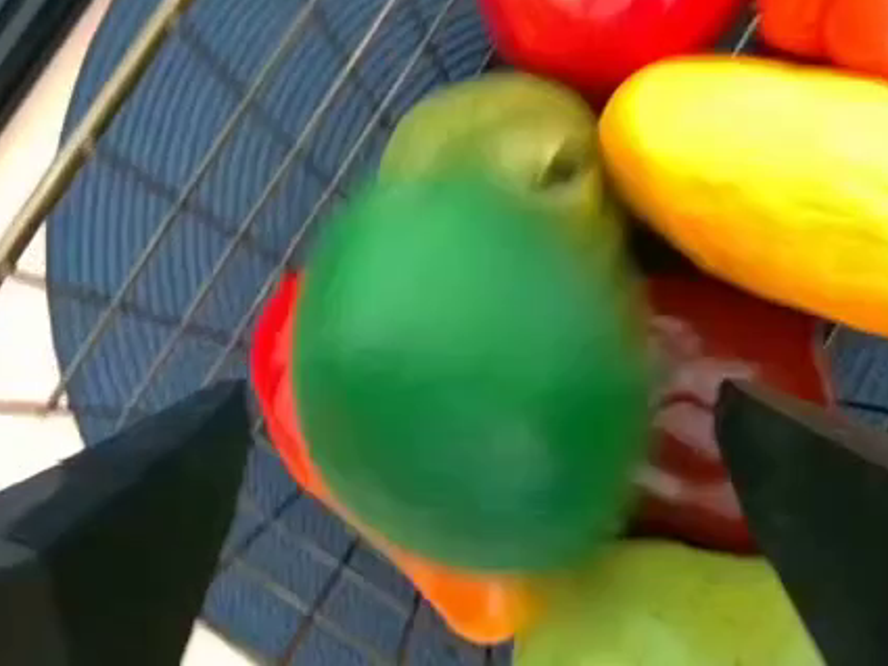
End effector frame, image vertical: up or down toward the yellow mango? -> up
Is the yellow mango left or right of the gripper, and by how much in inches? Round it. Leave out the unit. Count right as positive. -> 3
